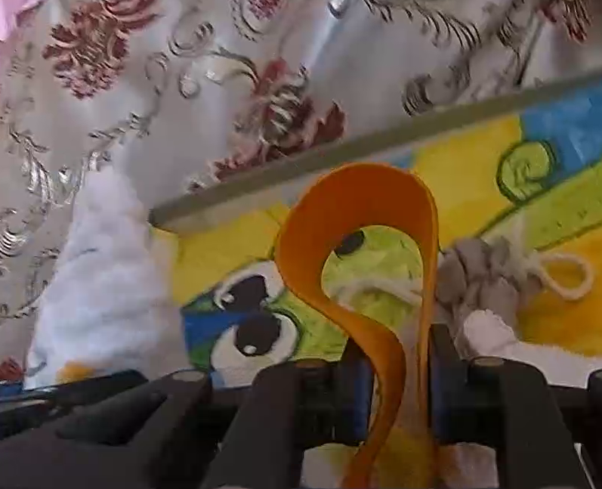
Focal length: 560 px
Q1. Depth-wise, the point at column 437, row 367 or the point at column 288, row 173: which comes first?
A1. the point at column 437, row 367

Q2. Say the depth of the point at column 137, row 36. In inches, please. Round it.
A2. approx. 19 inches

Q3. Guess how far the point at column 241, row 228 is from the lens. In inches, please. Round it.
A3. approx. 15 inches

